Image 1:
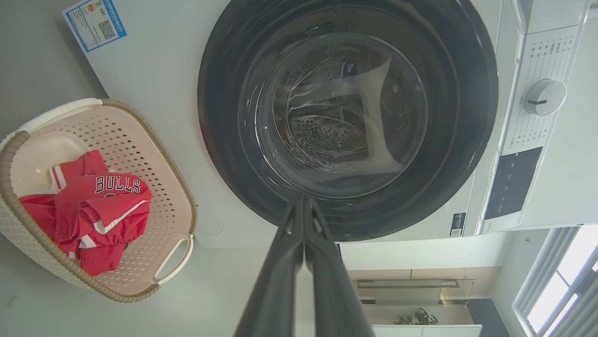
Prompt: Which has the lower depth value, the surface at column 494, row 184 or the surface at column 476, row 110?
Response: The surface at column 476, row 110

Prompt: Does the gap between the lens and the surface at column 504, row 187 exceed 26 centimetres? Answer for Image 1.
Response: Yes

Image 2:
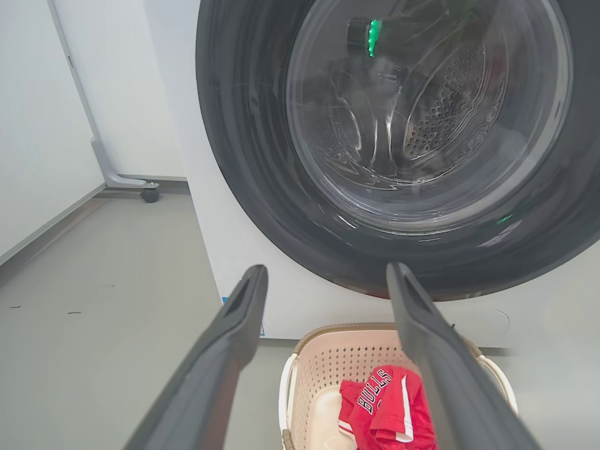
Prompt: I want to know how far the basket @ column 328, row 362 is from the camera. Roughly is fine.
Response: Approx. 47 centimetres

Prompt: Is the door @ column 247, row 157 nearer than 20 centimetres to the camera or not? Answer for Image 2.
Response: No

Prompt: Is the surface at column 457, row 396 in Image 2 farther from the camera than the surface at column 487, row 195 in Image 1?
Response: No

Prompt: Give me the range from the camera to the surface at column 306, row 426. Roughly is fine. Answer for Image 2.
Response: Approx. 43 centimetres

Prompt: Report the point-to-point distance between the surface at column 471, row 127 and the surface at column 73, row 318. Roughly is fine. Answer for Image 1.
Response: Approx. 66 centimetres

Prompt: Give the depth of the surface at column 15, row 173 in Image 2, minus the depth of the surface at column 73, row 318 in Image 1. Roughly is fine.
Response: 36 centimetres

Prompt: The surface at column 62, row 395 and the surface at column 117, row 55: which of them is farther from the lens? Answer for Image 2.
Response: The surface at column 117, row 55

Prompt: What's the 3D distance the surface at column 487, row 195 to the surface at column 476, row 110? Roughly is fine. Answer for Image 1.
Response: Approx. 16 centimetres

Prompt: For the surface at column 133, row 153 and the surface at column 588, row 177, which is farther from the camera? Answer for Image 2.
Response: The surface at column 133, row 153

